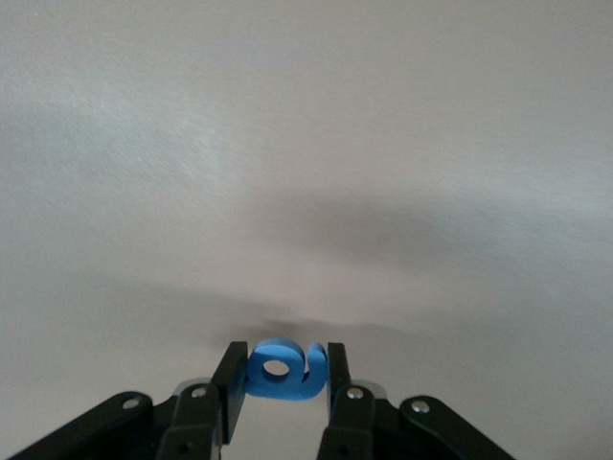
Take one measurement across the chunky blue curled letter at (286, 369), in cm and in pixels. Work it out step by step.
True size: about 2.5 cm
Endpoints: (283, 399), (291, 340)
Size in pixels = sqrt((291 - 283)^2 + (399 - 340)^2) = 60 px
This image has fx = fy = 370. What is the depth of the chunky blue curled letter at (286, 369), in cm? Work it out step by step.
Depth = focal length * true size / size in pixels = 370 * 2.5 / 60 = 15.4 cm
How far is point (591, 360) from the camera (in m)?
0.196
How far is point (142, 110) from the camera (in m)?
0.175
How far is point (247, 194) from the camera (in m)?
0.181
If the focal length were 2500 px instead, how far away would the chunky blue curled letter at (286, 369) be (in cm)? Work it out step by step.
Depth = focal length * true size / size in pixels = 2500 * 2.5 / 60 = 104.2 cm
